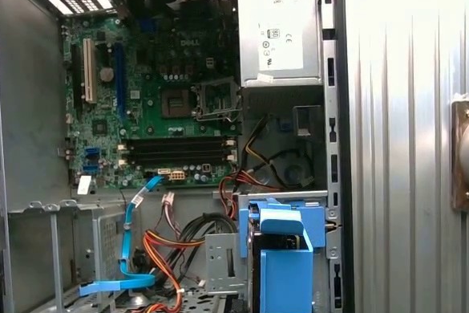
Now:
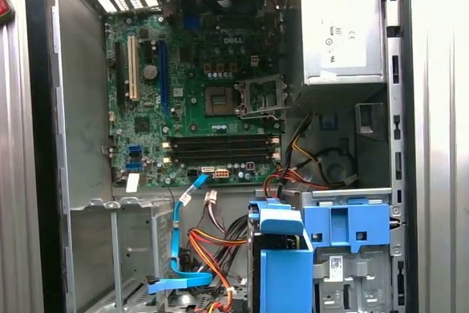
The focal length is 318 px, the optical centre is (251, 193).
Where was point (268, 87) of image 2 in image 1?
[225, 89]
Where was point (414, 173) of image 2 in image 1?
[349, 176]
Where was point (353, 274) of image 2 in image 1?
hidden
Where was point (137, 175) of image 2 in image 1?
[89, 177]
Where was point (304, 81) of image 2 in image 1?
[241, 84]
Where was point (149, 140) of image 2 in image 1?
[106, 142]
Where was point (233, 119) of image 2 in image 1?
[190, 121]
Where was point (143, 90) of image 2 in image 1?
[101, 92]
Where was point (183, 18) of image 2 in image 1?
[138, 21]
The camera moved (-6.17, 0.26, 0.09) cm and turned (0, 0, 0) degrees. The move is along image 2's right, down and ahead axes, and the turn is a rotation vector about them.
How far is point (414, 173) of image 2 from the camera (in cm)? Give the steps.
Match in image 1: (349, 176)
Lens distortion: small
Corrected for the turn = (349, 176) rotated by (0, 0, 0) degrees = (349, 176)
Parallax in x = 349 - 414 = -65 px
Pixels from centre = 349 - 251 = 98 px
Depth = (focal length · move right - pixels from centre · move ahead) / parallax = (318 · (-6.17) - 98 · 0.09) / (-65) = (-1962.06 - 8.82) / (-65) = -1970.88 / (-65) = 30.3 cm
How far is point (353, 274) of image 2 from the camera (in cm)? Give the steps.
Match in image 1: hidden, so can't triangulate
Depth by eye ≈ 30.9 cm
